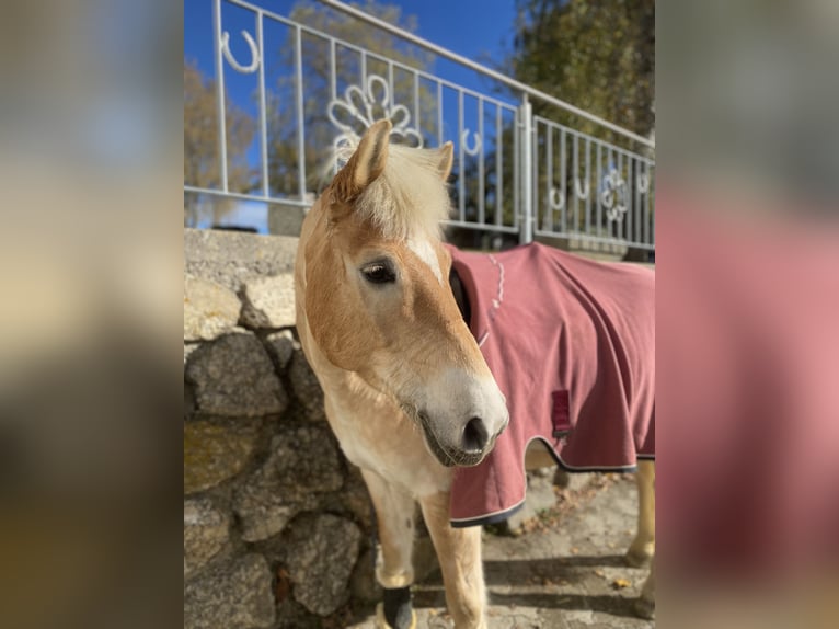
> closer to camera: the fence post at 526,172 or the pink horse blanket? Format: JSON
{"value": "pink horse blanket"}
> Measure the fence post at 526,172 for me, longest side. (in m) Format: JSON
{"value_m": 0.93}
